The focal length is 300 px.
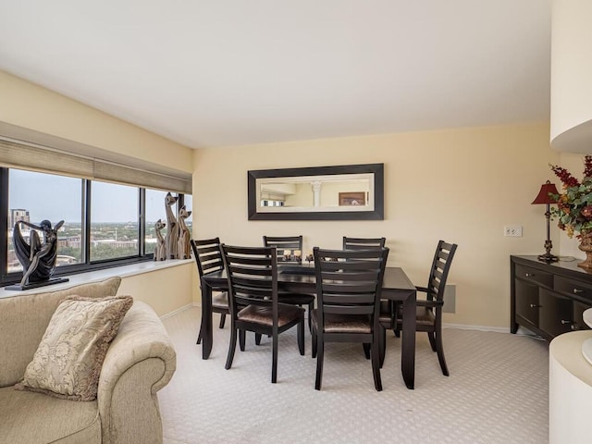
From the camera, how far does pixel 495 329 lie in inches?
131

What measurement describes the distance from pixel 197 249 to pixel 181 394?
1.21m

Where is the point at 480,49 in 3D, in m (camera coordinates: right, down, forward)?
(1.14, -1.07, 1.84)

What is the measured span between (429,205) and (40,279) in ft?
12.9

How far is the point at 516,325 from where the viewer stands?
3203 millimetres

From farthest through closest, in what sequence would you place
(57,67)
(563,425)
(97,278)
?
(97,278) → (57,67) → (563,425)

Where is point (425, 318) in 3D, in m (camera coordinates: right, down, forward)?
(1.05, 0.78, 2.40)

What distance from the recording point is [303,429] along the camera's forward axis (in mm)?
1745

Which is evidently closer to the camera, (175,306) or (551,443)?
(551,443)

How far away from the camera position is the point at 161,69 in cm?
208

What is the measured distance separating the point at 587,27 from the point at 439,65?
0.98 metres

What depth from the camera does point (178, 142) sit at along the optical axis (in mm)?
4008

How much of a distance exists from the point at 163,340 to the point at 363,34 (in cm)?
194

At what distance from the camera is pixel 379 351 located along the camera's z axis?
8.11 ft

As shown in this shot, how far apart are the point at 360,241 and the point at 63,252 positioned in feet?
10.4

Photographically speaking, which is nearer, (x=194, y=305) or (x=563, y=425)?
(x=563, y=425)

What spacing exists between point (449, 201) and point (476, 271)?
33.7 inches

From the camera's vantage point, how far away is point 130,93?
8.04 ft

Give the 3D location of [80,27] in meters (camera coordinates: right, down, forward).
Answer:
(-1.18, -1.07, 1.62)

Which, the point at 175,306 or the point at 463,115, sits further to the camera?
the point at 175,306

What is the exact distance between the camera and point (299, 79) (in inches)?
87.5

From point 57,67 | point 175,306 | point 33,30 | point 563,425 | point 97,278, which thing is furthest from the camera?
point 175,306

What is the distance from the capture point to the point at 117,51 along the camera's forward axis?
6.07 ft
